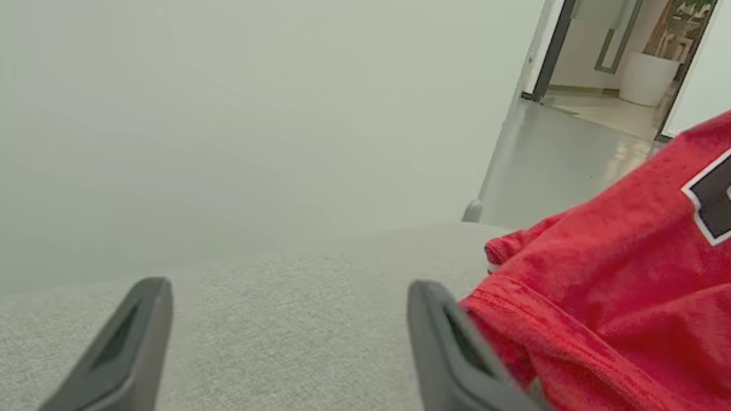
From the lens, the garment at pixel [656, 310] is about 306 millimeters away.
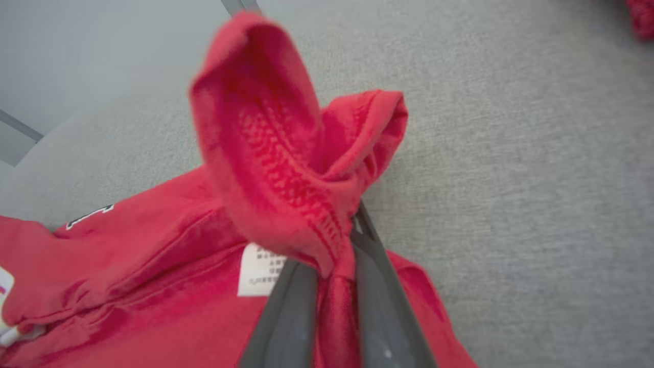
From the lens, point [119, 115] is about 313 millimeters away.
